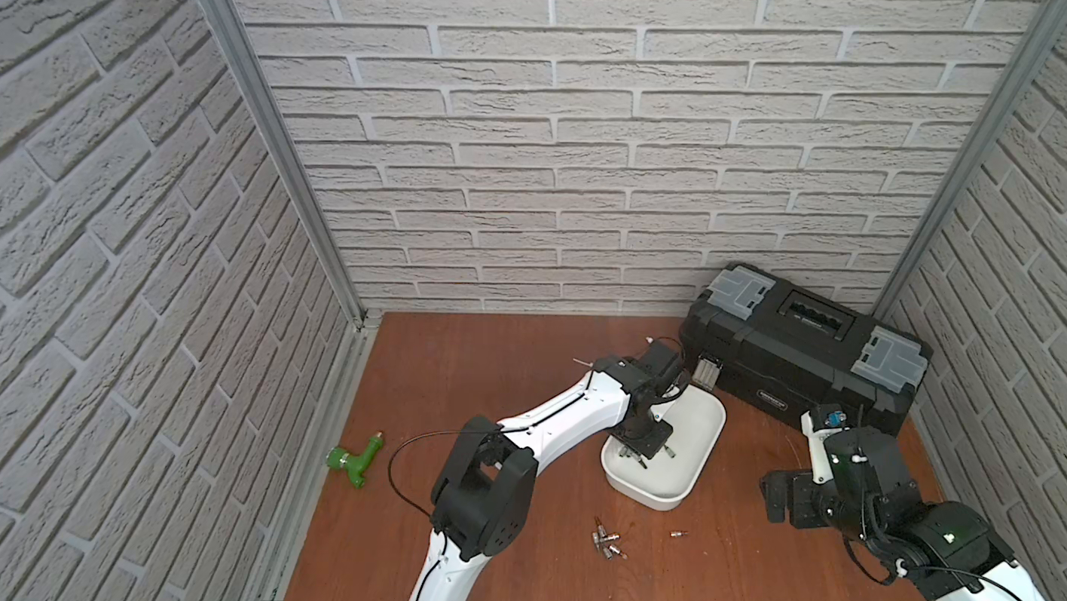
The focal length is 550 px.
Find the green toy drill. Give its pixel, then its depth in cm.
(355, 464), 97.3 cm
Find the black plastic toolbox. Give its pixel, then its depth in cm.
(869, 375), 90.1 cm
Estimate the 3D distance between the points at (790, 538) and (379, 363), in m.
0.868
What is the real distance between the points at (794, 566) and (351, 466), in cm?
77.7
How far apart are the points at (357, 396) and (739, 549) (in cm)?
77.3
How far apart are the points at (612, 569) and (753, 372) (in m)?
0.423
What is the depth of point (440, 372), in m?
1.132
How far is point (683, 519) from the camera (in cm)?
93.1
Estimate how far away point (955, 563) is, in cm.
47.4
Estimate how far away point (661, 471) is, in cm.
98.5
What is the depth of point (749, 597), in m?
0.851
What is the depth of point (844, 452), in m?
0.548
